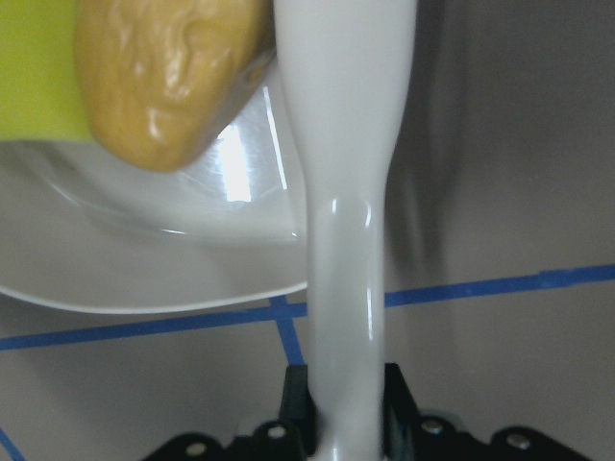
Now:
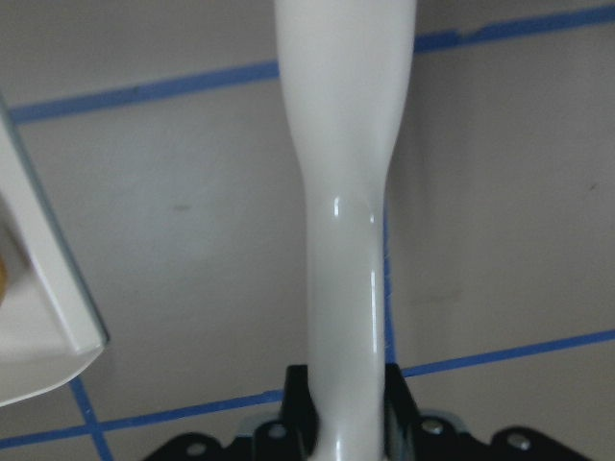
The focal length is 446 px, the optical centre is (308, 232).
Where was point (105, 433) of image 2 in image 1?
[292, 318]
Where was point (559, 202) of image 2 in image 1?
out of view
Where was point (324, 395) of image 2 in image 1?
moved
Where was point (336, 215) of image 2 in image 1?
moved
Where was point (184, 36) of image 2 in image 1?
out of view
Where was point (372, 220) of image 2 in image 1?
moved
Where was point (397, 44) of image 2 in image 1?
moved
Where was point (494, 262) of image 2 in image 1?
out of view
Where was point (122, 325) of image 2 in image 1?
hidden
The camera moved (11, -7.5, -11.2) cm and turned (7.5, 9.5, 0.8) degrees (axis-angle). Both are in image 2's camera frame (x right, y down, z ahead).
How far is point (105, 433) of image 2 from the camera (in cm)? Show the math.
Match in image 1: (292, 318)
Lens distortion: small
With the camera's turn undone = (292, 318) rotated by (-7.5, -9.5, -0.8) degrees = (217, 384)
Shift in x = 217 - 105 = 112 px
Pixels from centre = 217 - 308 = -91 px
Depth = (focal length · move right - pixels from centre · move ahead) / shift = (446 · 11 - (-91) · (-11.2)) / 112 = (4906 - 1019.2) / 112 = 3886.8 / 112 = 34.7 cm
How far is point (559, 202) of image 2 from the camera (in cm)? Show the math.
Match in image 1: out of view, so can't triangulate
Depth by eye ≈ 30.9 cm
